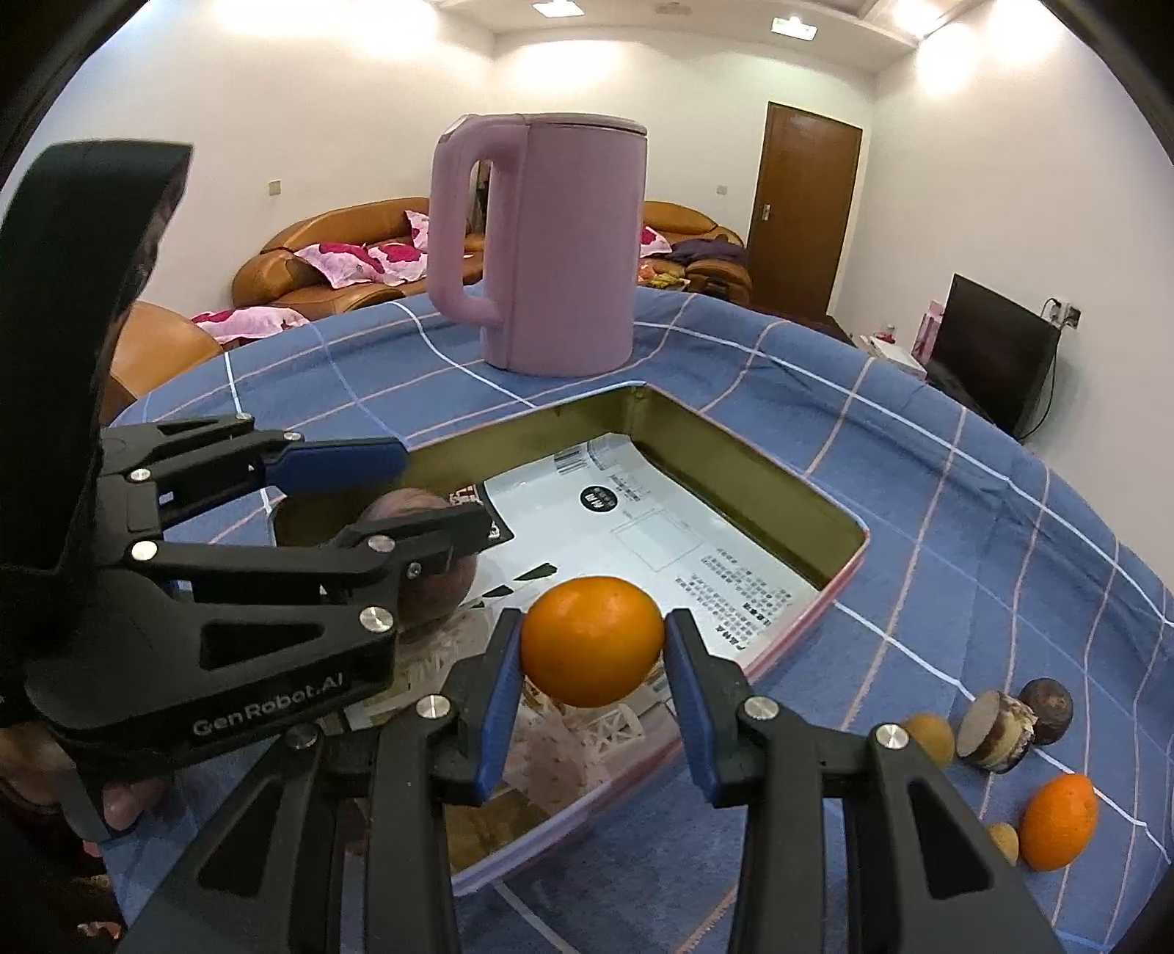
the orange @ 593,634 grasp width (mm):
33
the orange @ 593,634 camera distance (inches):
4.0
